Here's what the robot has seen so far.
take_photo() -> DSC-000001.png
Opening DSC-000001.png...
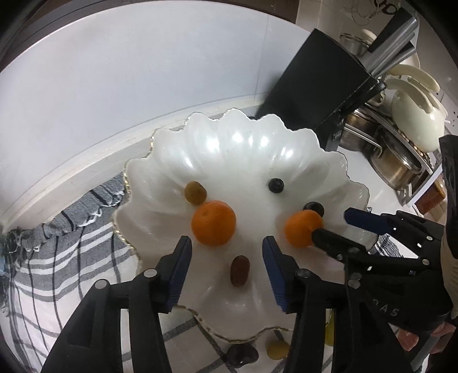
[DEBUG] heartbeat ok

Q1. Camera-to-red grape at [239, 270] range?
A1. 15.9 cm

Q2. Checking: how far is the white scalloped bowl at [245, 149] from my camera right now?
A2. 25.9 cm

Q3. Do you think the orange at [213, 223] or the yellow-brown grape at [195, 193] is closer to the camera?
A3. the orange

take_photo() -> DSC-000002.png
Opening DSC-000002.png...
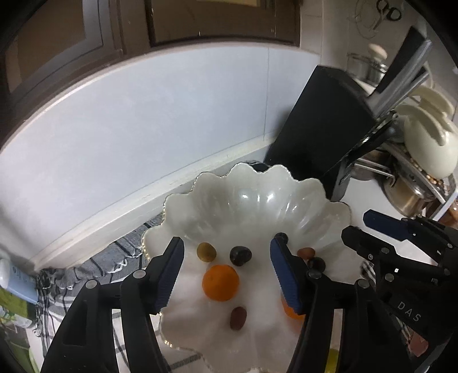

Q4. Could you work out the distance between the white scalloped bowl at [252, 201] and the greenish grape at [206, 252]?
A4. 10.8 cm

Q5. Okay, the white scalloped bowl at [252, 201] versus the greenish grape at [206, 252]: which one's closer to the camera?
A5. the greenish grape

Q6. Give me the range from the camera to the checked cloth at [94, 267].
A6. 22.2 cm

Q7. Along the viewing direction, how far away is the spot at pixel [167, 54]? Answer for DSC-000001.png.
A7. 17.2 cm

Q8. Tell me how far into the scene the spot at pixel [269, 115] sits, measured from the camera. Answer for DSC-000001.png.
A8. 25.1 cm

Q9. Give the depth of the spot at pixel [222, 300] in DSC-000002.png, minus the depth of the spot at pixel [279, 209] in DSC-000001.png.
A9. -3.8 cm

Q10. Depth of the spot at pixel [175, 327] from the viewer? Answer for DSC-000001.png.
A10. 13.3 cm

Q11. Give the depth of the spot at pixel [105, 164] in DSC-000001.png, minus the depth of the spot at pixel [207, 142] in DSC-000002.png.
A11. -7.5 cm

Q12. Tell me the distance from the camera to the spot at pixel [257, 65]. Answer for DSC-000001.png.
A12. 27.0 cm

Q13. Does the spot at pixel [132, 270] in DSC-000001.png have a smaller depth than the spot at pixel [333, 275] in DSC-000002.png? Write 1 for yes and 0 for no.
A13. 1

